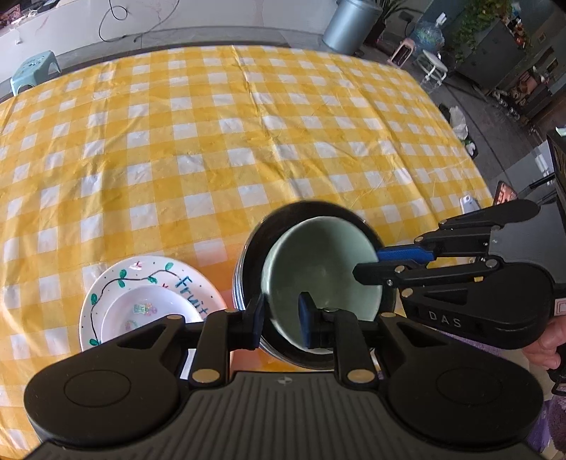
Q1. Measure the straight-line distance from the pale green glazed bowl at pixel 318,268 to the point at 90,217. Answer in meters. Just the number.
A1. 0.257

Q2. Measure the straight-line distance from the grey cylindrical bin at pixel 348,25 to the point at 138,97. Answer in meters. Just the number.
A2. 1.511

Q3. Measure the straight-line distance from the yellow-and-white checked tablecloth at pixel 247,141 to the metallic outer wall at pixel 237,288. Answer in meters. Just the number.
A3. 0.237

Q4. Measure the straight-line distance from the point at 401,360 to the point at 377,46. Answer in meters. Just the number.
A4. 2.275

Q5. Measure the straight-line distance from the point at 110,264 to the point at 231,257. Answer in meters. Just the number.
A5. 0.134

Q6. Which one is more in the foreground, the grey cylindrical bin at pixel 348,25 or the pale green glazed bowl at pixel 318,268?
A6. pale green glazed bowl

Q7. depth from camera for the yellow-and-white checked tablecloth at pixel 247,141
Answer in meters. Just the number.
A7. 0.343

